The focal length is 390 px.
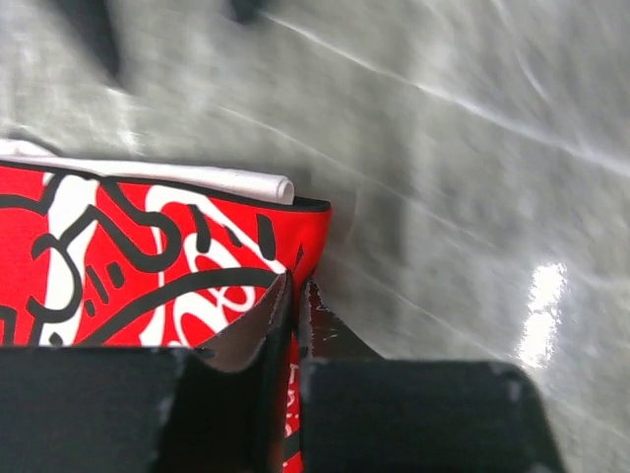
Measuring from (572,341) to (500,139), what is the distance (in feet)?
0.25

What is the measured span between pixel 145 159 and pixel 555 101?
0.572 feet

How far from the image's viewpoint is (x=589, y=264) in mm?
134

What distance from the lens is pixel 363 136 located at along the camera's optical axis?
0.502 feet

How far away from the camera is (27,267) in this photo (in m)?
0.19

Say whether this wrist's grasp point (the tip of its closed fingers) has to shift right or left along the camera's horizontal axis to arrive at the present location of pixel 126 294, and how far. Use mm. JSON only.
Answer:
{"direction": "left", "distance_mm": 77}

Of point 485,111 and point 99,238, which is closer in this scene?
point 485,111

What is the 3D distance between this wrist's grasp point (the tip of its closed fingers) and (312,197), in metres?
0.04

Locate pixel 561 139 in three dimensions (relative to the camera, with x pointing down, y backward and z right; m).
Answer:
(-0.035, -0.132, 0.086)

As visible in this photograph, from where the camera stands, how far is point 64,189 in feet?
0.57

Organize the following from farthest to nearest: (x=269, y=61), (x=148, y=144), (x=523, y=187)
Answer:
(x=148, y=144) > (x=269, y=61) > (x=523, y=187)

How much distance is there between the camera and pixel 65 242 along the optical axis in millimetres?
179

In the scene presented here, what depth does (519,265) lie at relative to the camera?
0.14m

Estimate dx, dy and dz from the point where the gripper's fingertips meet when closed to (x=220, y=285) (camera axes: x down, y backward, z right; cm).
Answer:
(0.1, -0.4, -3.1)

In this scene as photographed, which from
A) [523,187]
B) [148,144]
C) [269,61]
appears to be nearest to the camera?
[523,187]

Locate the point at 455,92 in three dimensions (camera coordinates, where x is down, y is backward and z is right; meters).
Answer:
(-0.054, -0.141, 0.052)

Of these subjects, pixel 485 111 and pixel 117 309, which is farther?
pixel 117 309

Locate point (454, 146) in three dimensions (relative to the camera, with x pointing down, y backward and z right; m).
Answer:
(-0.035, -0.143, 0.052)

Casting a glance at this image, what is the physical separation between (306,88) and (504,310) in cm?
11.7

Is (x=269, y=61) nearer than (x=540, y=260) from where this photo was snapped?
No

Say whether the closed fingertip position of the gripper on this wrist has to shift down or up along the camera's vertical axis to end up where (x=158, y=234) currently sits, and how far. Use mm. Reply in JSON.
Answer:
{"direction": "up", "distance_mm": 20}

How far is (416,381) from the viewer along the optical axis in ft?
0.11

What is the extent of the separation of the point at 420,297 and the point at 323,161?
68 mm

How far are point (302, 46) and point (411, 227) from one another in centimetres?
8.6

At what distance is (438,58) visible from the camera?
5.57 inches

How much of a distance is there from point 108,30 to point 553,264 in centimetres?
22.2

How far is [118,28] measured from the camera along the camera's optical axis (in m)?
0.18
